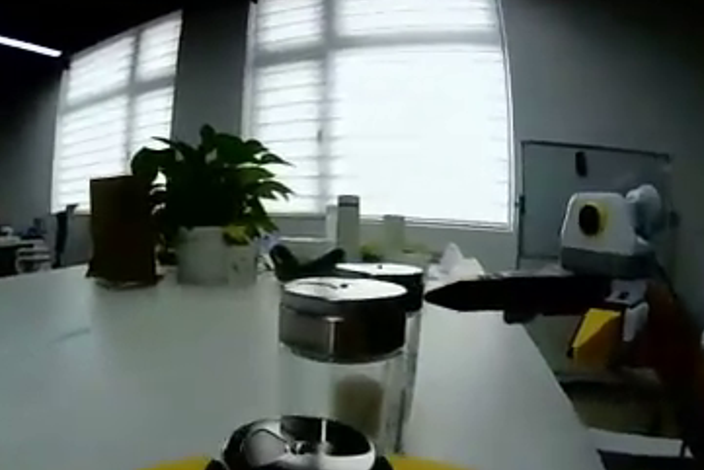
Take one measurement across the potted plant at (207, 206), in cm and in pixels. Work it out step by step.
Physical size ≈ 29.3 cm
Edge pixels: (156, 227), (274, 180)
Size in the image = sqrt((274 - 156)^2 + (227 - 180)^2) = 127 px
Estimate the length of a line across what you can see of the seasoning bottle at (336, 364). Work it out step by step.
Physical size ≈ 4.9 cm
Edge pixels: (281, 364), (400, 364)
Size in the image = 400 - 281 = 119 px
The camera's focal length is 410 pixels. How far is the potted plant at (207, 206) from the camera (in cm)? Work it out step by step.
Distance from the camera = focal length * physical size / size in the image = 410 * 29.3 / 127 = 94.6 cm
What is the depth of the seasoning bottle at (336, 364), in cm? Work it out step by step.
Distance from the camera = focal length * physical size / size in the image = 410 * 4.9 / 119 = 16.9 cm
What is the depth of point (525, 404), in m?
0.31
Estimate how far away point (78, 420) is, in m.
0.27
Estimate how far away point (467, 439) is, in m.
0.26
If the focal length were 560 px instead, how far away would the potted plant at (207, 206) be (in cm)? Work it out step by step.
Distance from the camera = focal length * physical size / size in the image = 560 * 29.3 / 127 = 129.2 cm
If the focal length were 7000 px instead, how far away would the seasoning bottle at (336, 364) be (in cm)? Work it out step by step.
Distance from the camera = focal length * physical size / size in the image = 7000 * 4.9 / 119 = 288.2 cm
